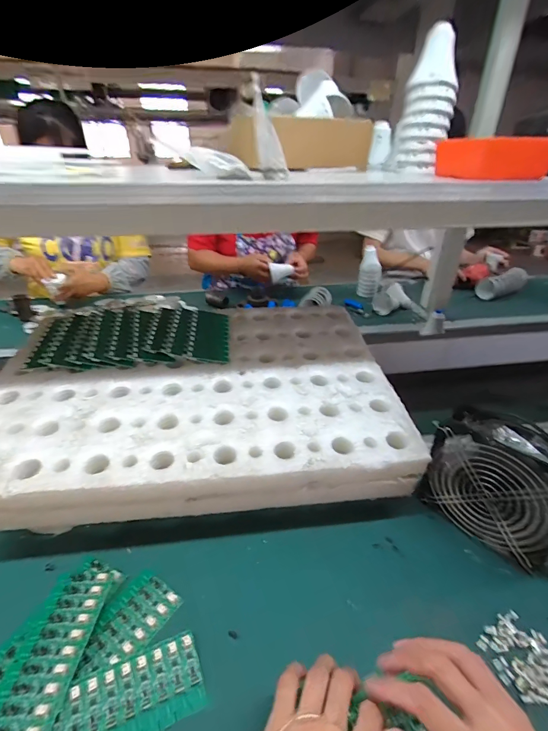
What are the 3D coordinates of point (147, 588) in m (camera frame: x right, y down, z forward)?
(-0.141, 0.247, 0.401)

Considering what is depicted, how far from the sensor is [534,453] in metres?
0.377

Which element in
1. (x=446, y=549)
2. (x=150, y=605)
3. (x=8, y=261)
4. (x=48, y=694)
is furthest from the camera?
(x=8, y=261)

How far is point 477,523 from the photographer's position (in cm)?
44.8

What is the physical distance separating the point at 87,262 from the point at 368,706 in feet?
4.302

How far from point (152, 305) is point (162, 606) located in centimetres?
87.3

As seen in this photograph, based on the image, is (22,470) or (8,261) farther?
(8,261)

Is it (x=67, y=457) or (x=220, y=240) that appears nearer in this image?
(x=67, y=457)

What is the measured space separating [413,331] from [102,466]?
2.821 ft

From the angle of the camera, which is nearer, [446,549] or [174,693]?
[174,693]

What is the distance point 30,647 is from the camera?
343mm

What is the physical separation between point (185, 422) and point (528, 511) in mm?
405

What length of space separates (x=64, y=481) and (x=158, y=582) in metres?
0.156

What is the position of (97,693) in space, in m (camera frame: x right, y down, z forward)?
(-0.155, 0.288, 0.317)

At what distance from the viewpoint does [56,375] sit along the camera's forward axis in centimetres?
51.3

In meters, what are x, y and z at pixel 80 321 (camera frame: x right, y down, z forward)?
(-0.314, -0.072, 0.588)

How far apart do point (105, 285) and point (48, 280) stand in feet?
0.518

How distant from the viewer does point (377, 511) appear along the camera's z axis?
50.4 cm

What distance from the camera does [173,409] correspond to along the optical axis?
473 millimetres

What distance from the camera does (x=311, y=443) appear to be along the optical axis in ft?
1.429

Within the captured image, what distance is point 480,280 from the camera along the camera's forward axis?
4.064ft

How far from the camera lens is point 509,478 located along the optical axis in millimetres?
399

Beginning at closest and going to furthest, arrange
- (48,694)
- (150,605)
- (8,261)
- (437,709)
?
(437,709) < (48,694) < (150,605) < (8,261)
